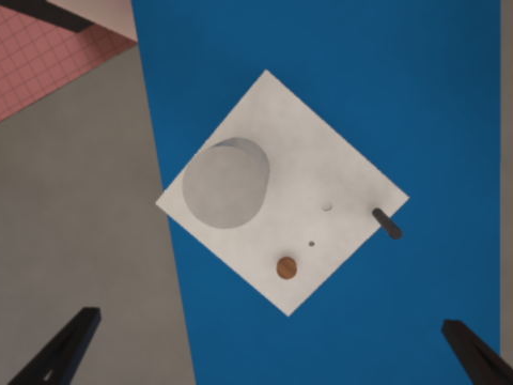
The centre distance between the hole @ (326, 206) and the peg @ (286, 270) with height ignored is 58 millimeters.
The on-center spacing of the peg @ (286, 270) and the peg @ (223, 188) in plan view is 85 millimeters.
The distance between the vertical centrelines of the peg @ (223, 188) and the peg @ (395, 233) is 110 millimeters.
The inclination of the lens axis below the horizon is 77 degrees.
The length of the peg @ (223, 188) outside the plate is 70 millimeters.
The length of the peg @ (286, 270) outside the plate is 8 millimeters.
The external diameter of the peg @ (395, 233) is 8 millimeters.
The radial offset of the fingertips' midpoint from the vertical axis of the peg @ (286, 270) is 59 millimeters.
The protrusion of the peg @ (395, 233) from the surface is 50 millimeters.
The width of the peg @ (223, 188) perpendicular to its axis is 50 millimeters.
